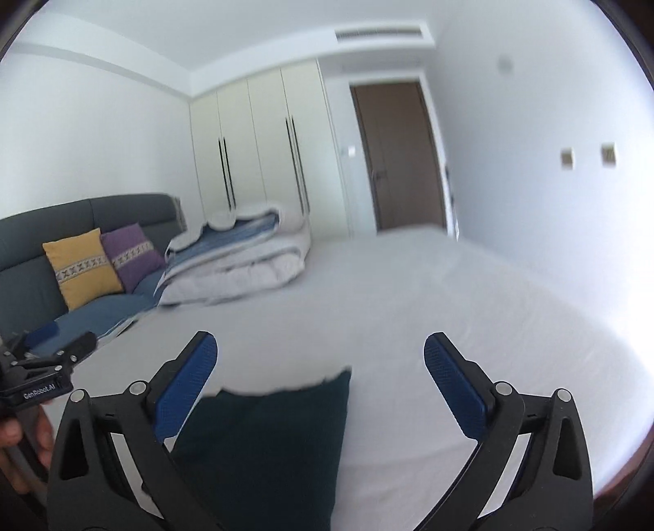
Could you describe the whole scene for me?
This is a bedroom with white walls, seen through a wide-angle camera over a large bed with a white sheet. Cushions and a folded pile of bedding lie on the bed, with a tall wardrobe and a closed door behind it. The two jaws of a gripper reach in from the bottom, and a hand is partly visible at the left edge.
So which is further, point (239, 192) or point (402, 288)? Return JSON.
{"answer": "point (239, 192)"}
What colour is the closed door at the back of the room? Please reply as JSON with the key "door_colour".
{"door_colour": "brown"}
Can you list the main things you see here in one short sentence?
I see a bed with a headboard, several cushions, folded bedding, a wardrobe, a door, wall switches and black gripper jaws.
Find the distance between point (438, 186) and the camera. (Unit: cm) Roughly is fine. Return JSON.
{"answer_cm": 267}
